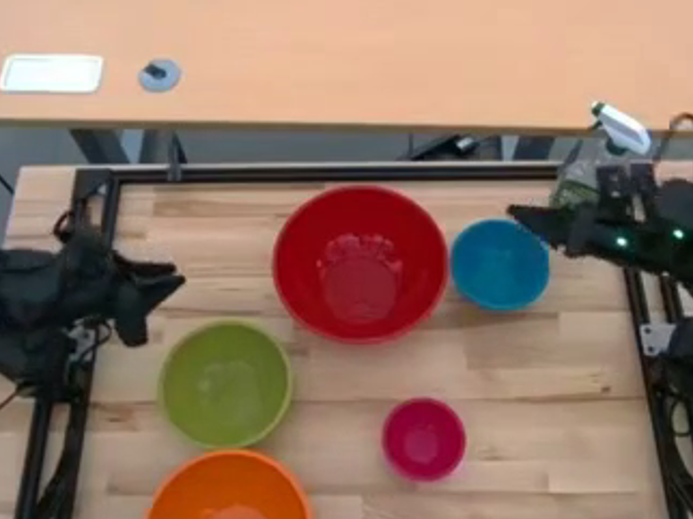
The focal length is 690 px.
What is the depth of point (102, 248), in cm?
76.0
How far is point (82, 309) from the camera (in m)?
0.775
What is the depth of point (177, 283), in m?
0.835
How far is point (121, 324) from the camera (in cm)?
74.8
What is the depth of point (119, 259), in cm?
83.0
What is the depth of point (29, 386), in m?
0.913
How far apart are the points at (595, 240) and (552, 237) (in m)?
0.049
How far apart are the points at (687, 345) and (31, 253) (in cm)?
80.7
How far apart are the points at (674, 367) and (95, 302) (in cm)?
74.5
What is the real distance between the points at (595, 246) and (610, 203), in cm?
5.2
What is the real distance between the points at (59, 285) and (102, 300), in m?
0.049
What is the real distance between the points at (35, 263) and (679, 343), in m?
0.802
